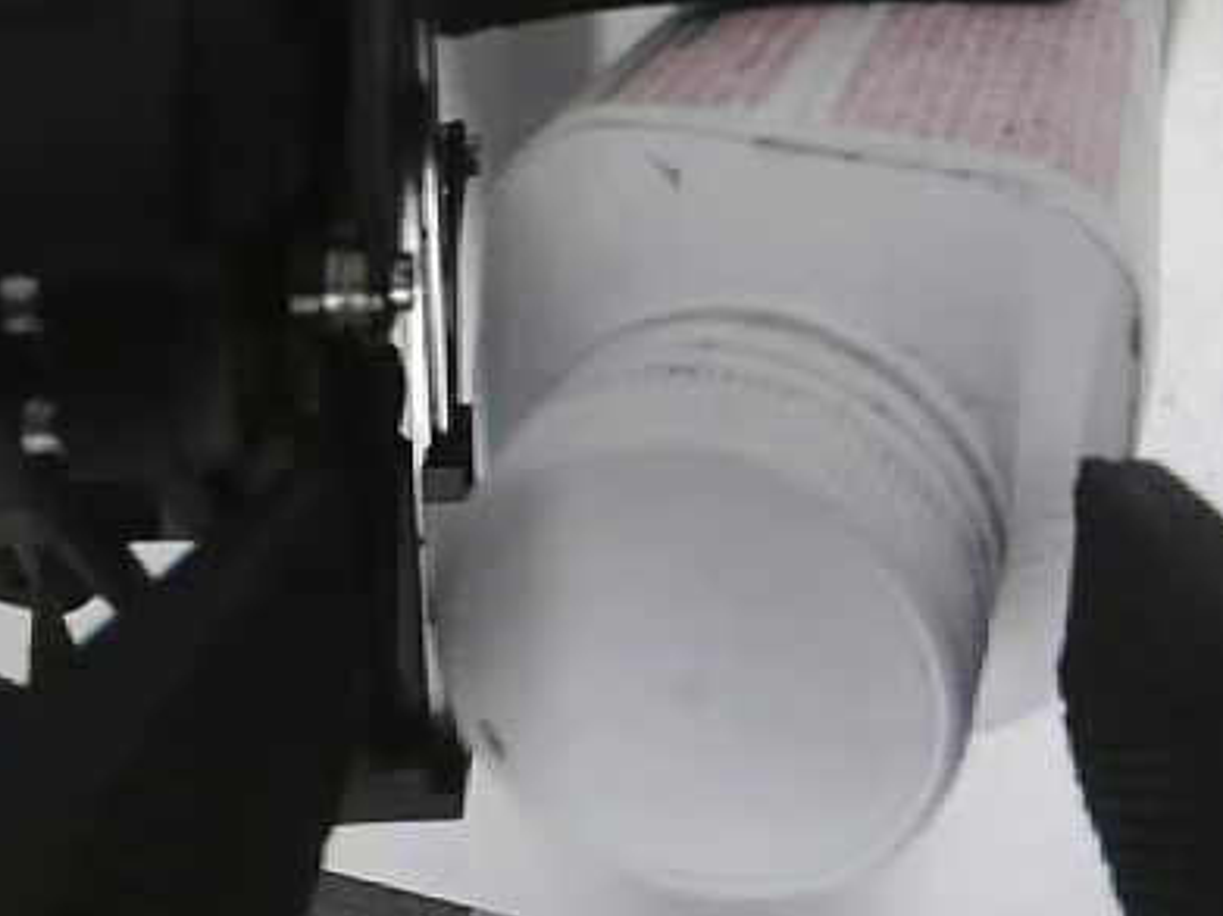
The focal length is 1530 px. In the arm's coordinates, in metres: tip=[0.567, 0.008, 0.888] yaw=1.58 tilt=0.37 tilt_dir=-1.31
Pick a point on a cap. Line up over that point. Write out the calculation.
Cap: pixel (733, 651)
Going straight down, the gripper lands at: (711, 584)
Error right in the picture ≈ 0.007 m
Error up in the picture ≈ 0.010 m (measured in the arm's xy plane; from this camera angle, the point appears below the landing spot)
Picture right, in the arm's axes = (cos(yaw), sin(yaw)) = (cos(1.58), sin(1.58)) = (-0.009, 1.000)
Picture up, in the arm's axes = (-sin(yaw), cos(yaw)) = (-1.000, -0.009)
Move = error right × picture right + error up × picture up = 0.007 × (-0.009, 1.000) + 0.010 × (-1.000, -0.009) = (-0.010, 0.007) m
Target = tip + move = (0.567, 0.008) + (-0.010, 0.007) = (0.557, 0.015) m
Length of the move = √((-0.010)² + 0.007²) = 0.012 m
Lined up already (within 0.02 m)? 0.012 < 0.02, so yes
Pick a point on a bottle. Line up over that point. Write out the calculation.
Bottle: pixel (971, 164)
Going straight down, the gripper lands at: (711, 584)
Error right in the picture ≈ 0.014 m
Error up in the picture ≈ 0.031 m
Picture right, in the arm's axes = (cos(yaw), sin(yaw)) = (cos(1.58), sin(1.58)) = (-0.009, 1.000)
Picture up, in the arm's axes = (-sin(yaw), cos(yaw)) = (-1.000, -0.009)
Move = error right × picture right + error up × picture up = 0.014 × (-0.009, 1.000) + 0.031 × (-1.000, -0.009) = (-0.031, 0.014) m
Target = tip + move = (0.567, 0.008) + (-0.031, 0.014) = (0.536, 0.022) m
Length of the move = √((-0.031)² + 0.014²) = 0.034 m
Lined up already (within 0.02 m)? 0.034 ≥ 0.02, so no
